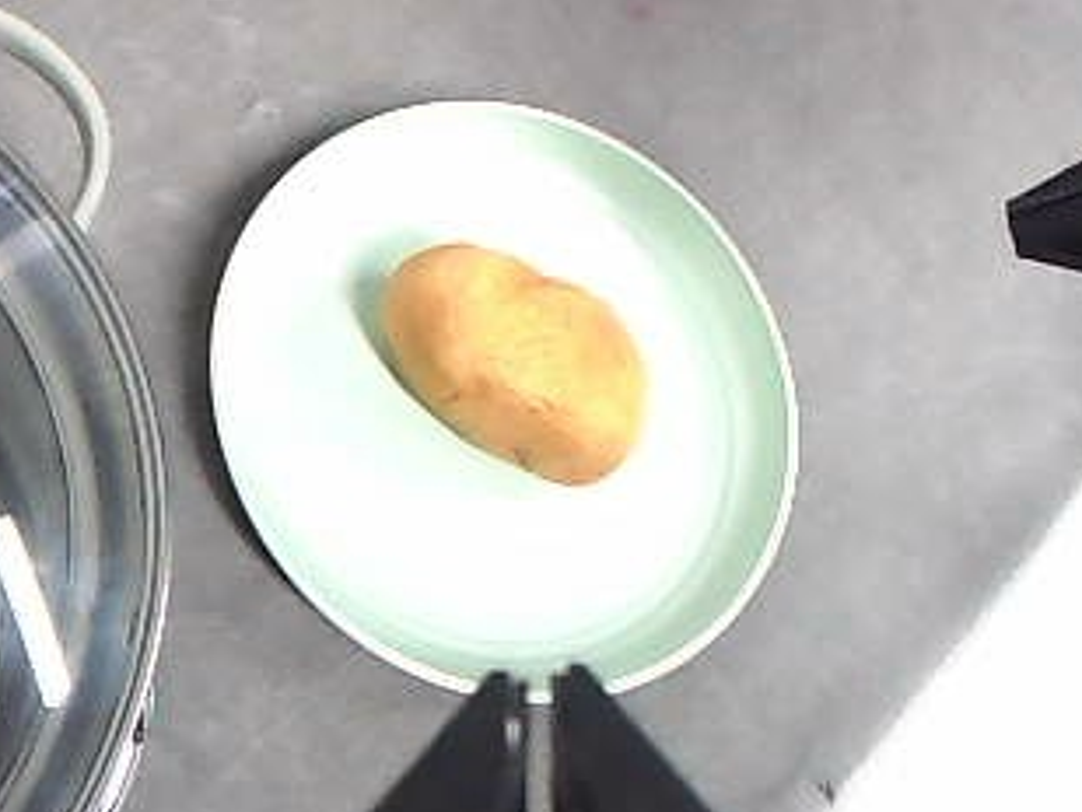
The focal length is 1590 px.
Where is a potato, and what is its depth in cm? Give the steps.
Pixel: (519, 358)
Endpoints: (382, 298), (642, 419)
Size in pixels = sqrt((642 - 382)^2 + (419 - 298)^2) = 287 px
Real size: about 9.2 cm
Distance = focal length * real size / size in pixels = 1590 * 9.2 / 287 = 51.0 cm
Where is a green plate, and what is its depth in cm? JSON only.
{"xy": [456, 561], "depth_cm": 51.4}
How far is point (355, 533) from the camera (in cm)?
50.4
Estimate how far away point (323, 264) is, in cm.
52.9
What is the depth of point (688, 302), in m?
0.581
